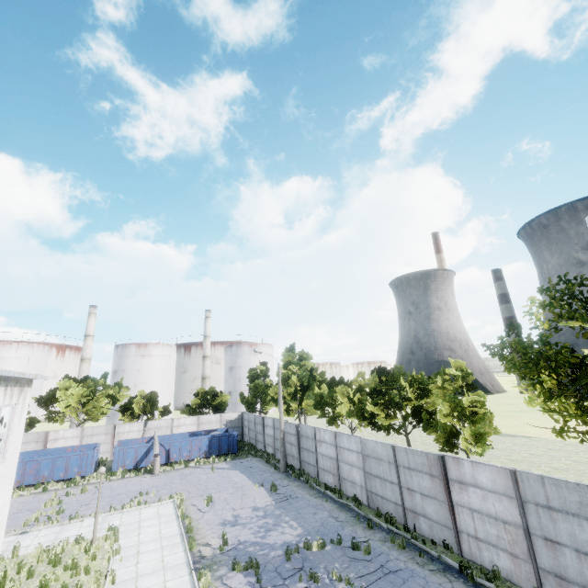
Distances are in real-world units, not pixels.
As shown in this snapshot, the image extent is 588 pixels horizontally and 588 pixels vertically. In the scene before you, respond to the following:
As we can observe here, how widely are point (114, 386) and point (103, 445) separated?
8.46 m

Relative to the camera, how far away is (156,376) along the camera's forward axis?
6338cm

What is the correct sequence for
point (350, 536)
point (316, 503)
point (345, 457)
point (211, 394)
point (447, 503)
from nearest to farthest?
point (447, 503) < point (350, 536) < point (316, 503) < point (345, 457) < point (211, 394)

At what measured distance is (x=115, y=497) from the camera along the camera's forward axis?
21.1 meters

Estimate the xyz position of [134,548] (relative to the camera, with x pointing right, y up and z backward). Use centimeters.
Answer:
(-767, -1222, -1414)

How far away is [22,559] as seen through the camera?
1280 cm

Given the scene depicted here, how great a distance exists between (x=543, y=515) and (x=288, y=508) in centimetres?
1282

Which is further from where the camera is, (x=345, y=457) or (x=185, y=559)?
(x=345, y=457)

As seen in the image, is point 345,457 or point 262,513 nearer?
point 262,513

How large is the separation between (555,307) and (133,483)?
3055cm

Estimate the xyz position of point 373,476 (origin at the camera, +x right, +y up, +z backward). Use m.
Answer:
(4.52, -10.36, -16.70)

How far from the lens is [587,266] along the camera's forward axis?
66250 mm

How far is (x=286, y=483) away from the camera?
21766 mm

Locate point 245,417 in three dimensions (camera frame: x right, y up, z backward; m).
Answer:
(-6.38, -16.35, -38.91)

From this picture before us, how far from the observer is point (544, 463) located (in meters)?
22.9

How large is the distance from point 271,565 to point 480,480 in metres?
9.12

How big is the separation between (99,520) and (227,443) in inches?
604

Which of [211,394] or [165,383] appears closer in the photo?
[211,394]

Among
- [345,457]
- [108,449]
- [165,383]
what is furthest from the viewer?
[165,383]

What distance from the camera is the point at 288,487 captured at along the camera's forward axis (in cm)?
2105

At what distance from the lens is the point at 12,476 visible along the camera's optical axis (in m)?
11.8

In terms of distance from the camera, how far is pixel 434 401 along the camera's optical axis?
22000mm

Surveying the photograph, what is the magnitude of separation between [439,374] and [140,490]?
77.2ft
